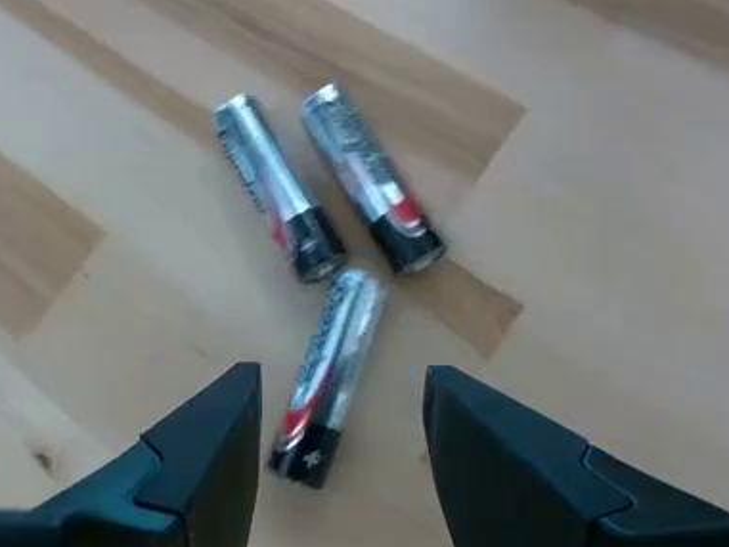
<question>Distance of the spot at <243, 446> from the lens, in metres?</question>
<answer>0.080 metres</answer>
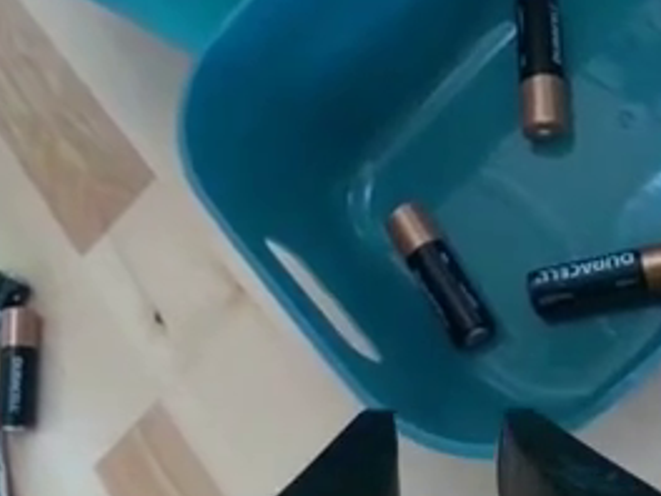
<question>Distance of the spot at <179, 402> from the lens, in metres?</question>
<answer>0.299 metres</answer>
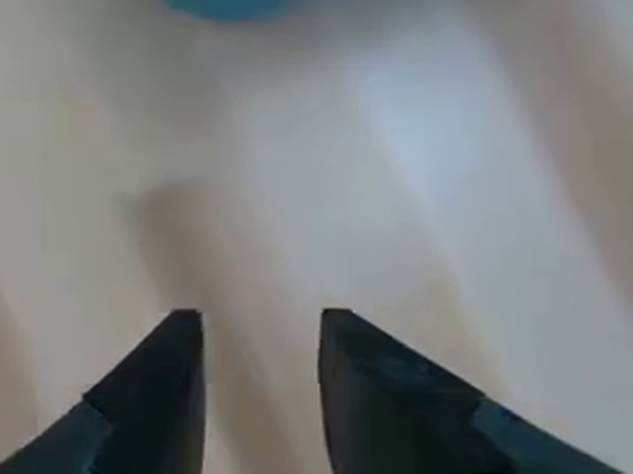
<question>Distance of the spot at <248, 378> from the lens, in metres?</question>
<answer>0.232 metres</answer>
